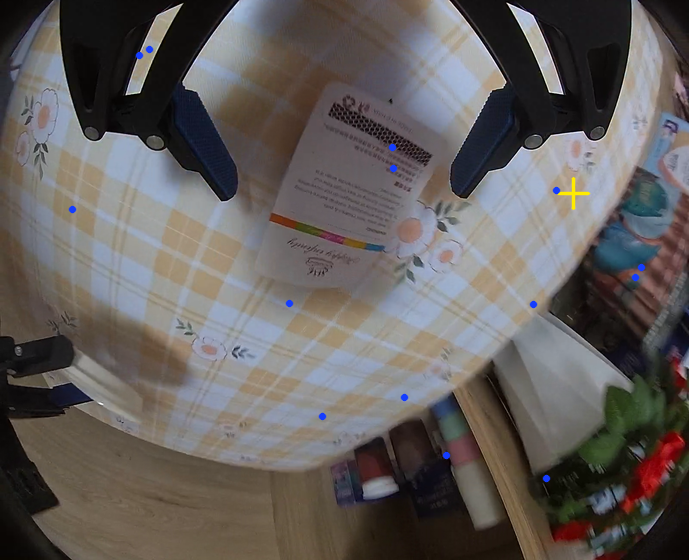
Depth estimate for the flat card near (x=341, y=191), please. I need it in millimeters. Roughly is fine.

126mm

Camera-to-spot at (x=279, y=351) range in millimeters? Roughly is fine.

204mm

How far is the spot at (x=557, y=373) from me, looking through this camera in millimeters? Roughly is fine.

219mm

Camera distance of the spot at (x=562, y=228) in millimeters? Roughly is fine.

187mm

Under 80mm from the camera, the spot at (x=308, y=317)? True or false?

False

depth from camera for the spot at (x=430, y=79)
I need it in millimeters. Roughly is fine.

108mm

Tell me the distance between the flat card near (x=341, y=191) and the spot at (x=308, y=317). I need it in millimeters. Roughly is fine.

98mm

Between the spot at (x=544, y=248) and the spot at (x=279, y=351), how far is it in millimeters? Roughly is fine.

255mm

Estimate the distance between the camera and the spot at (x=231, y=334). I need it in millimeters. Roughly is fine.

185mm

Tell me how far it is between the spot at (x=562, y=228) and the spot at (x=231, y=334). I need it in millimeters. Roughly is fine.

305mm

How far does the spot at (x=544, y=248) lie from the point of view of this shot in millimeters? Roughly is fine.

197mm

